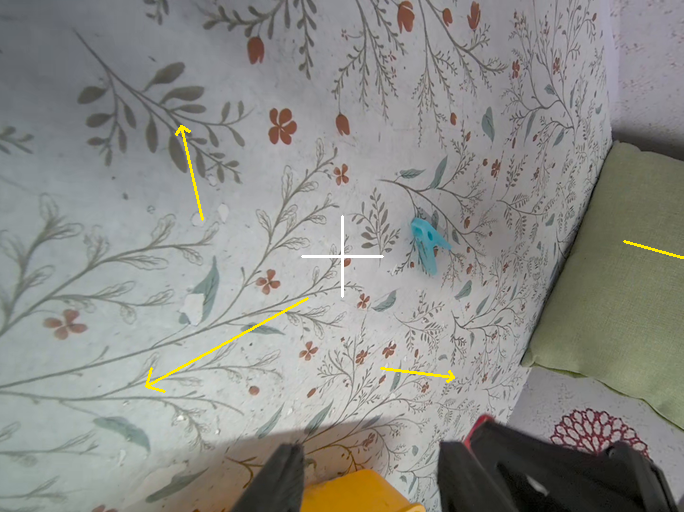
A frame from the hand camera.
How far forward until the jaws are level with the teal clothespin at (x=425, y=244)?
18.8 centimetres

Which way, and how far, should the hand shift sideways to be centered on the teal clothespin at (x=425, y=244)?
right: 3.9 centimetres

